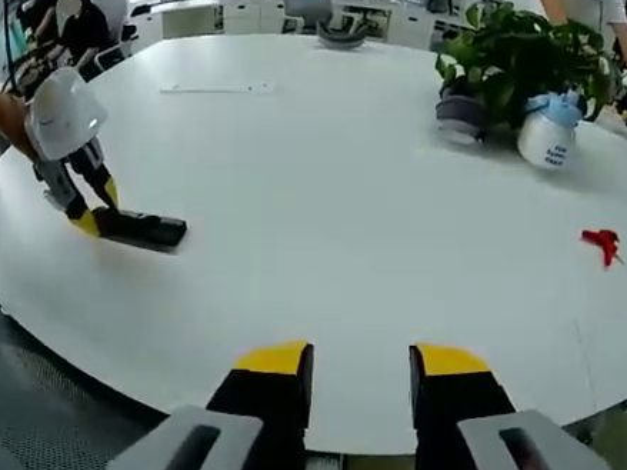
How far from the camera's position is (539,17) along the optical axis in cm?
35.2

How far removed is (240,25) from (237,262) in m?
2.675

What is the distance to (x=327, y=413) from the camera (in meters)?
0.207

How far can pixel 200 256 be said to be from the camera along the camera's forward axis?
30.6 cm

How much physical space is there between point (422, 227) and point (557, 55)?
1.359ft

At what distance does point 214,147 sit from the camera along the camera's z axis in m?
0.437

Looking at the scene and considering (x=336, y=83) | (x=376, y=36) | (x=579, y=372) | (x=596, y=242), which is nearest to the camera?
(x=579, y=372)

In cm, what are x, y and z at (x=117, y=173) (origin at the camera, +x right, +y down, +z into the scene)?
(-31.4, -8.7, 39.7)

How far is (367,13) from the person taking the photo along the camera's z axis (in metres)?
1.977

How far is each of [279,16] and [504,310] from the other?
8.757 feet

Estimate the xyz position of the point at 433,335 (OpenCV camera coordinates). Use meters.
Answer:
(0.106, 0.093, 0.249)

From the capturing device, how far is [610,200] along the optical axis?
0.380 meters

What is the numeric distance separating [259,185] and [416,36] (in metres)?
2.368

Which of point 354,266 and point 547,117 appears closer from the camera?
point 354,266

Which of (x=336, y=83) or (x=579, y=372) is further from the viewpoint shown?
(x=336, y=83)

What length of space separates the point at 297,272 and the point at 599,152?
33.24 inches

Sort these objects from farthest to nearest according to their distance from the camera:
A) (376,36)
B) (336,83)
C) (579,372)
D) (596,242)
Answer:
(376,36), (336,83), (596,242), (579,372)

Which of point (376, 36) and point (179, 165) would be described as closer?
point (179, 165)

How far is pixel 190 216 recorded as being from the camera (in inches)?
13.50

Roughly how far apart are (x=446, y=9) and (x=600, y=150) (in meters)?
2.437

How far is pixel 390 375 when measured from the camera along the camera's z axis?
227mm

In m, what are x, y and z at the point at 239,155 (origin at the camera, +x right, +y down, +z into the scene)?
(-0.112, -0.115, 0.425)

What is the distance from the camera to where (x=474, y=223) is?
341mm
